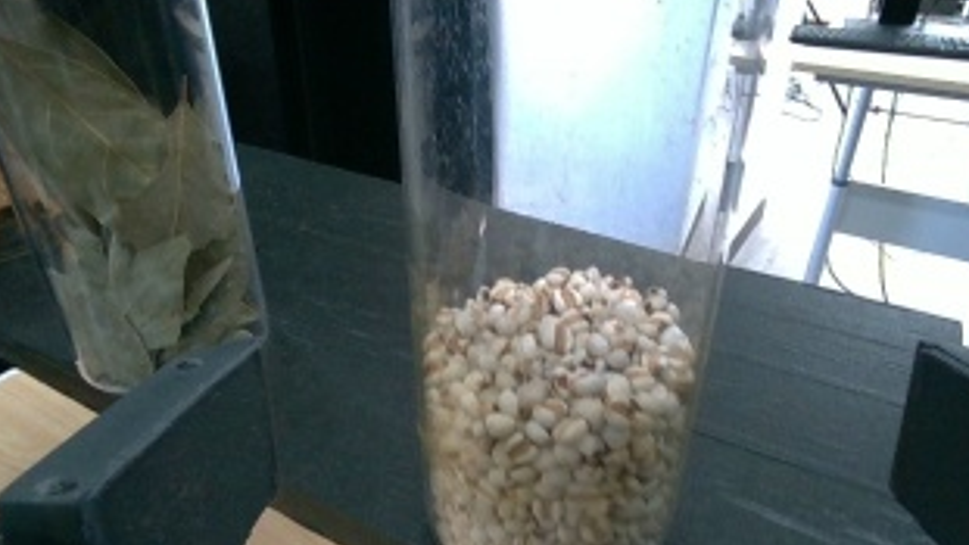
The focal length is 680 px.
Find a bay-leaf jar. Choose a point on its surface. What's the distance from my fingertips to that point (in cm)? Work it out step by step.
Where the fingertips would meet: at (575, 377), depth ≈ 11.2 cm
Bay-leaf jar: at (79, 29), depth ≈ 17.8 cm
Ahead = object depth - fingertip depth = 17.8 - 11.2 = 6.6 cm
Right of the fingertips ≈ -12.6 cm
Down from the fingertips ≈ -8.8 cm
Distance = sqrt(ahead^2 + right^2 + down^2) = sqrt(6.6^2 + (-12.6)^2 + (-8.8)^2) = 16.7 cm
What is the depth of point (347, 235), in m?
0.323
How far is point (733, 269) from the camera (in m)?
0.300
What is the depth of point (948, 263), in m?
2.139
